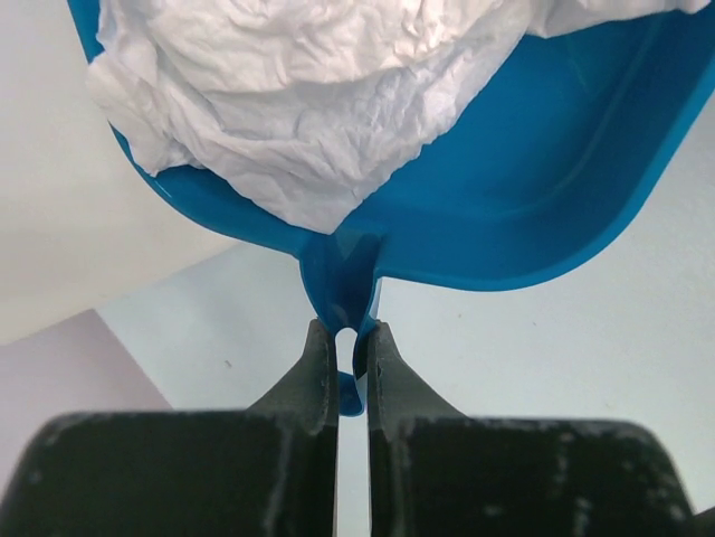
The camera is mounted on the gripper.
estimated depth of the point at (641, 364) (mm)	302
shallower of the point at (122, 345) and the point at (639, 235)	point at (639, 235)
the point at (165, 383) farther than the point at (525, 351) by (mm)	148
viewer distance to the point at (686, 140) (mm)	259
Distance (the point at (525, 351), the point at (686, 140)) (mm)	174
